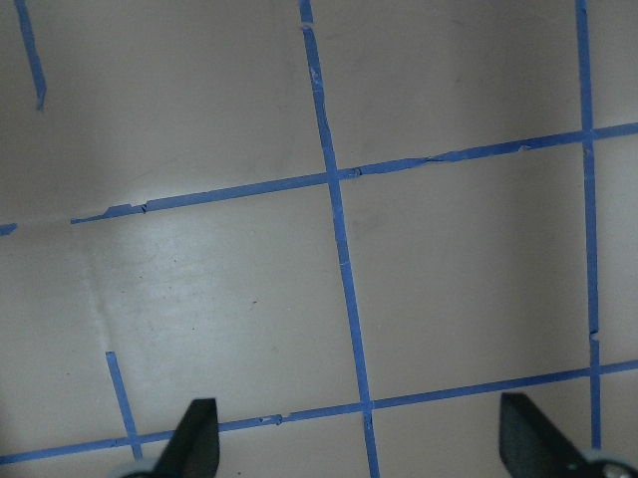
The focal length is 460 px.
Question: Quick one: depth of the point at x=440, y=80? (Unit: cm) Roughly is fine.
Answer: ~42 cm

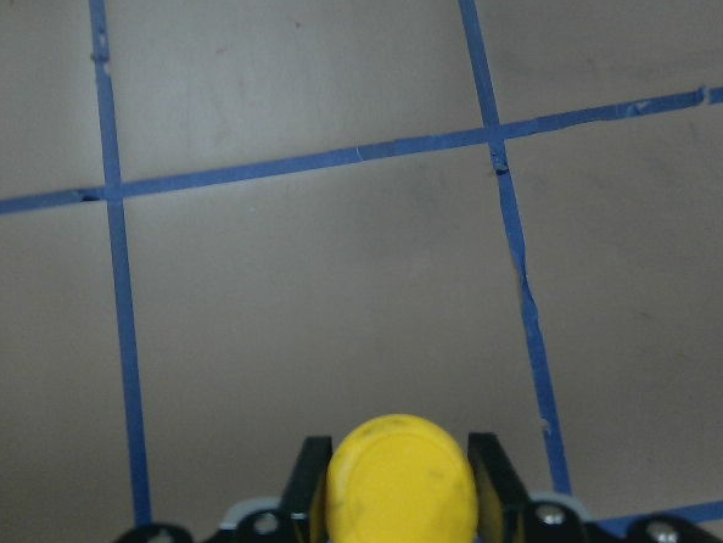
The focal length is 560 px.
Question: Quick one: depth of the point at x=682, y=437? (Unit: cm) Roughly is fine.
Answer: ~32 cm

